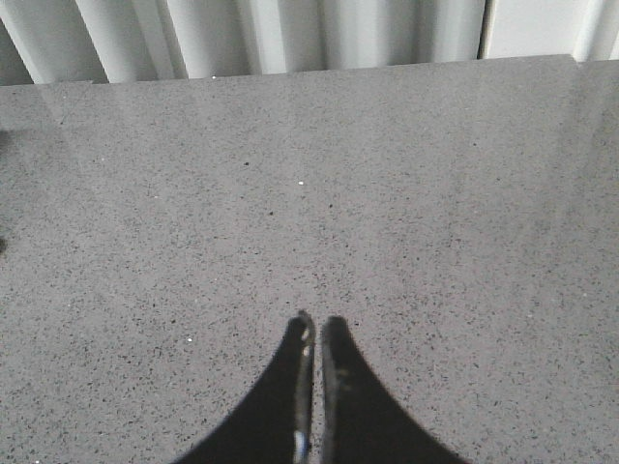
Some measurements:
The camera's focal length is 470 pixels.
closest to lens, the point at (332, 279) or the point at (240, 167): The point at (332, 279)
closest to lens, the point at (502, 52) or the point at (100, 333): The point at (100, 333)
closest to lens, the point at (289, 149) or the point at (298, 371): The point at (298, 371)
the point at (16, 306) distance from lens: 41.4 centimeters
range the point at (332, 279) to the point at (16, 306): 27.4 centimeters
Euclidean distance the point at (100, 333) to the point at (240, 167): 22.8 centimeters
